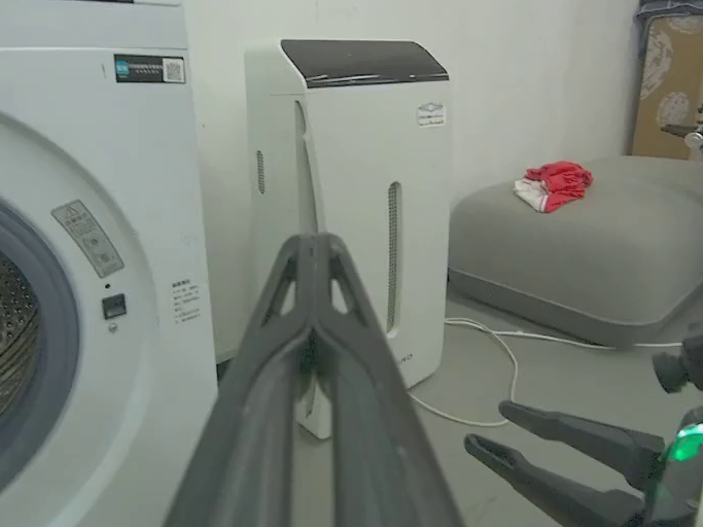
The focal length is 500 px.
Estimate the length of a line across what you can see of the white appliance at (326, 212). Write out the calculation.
Physical size ≈ 39.1 cm
Endpoints: (253, 214), (449, 210)
Size in the image = sqrt((449 - 253)^2 + (214 - 210)^2) = 196 px
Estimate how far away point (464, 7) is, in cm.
137.6
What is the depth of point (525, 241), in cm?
129.3
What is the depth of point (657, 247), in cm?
113.1
